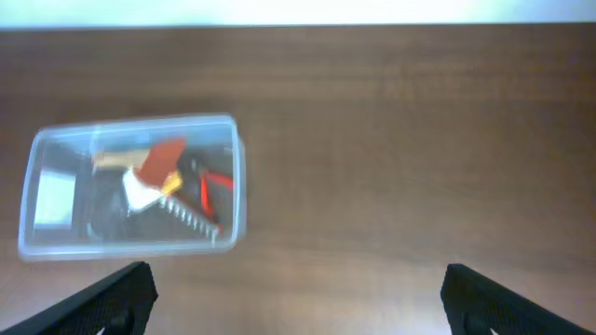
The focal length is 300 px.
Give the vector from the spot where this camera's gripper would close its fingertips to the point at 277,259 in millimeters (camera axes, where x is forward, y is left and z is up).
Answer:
(386, 27, -113)

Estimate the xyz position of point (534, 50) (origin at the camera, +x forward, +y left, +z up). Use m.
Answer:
(0.515, -0.411, 0.200)

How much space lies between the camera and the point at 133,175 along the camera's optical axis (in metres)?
0.485

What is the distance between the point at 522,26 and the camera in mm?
526

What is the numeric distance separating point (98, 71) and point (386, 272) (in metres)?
0.646

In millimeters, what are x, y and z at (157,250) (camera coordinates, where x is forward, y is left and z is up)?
(501, 229, -141)

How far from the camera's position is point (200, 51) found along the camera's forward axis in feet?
1.889

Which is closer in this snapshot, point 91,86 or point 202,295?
point 202,295

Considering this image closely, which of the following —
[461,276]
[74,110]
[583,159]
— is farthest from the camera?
[74,110]

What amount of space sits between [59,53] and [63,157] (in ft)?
0.851

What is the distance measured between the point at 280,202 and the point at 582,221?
460mm

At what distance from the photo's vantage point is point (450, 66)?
0.523 metres

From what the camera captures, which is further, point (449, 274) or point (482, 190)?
point (482, 190)

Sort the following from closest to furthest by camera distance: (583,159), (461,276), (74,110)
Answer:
(461,276), (583,159), (74,110)

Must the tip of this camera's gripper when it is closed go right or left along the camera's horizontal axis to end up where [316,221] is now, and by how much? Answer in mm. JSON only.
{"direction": "right", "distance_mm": 34}

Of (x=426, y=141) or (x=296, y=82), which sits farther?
(x=296, y=82)

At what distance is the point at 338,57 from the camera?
0.547 metres

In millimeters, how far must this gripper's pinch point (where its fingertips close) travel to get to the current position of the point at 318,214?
399

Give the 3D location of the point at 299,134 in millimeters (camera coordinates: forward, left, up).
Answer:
(522, -7, 55)

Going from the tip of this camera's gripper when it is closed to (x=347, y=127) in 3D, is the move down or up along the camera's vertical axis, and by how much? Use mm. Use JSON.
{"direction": "up", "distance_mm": 102}

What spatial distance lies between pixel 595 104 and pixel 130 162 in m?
0.757

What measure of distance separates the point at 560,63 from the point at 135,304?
2.241ft

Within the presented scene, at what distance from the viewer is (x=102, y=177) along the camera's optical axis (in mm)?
538

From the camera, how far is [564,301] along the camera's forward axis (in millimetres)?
432

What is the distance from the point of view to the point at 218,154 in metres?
0.528

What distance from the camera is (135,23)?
59.6cm

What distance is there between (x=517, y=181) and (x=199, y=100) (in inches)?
21.70
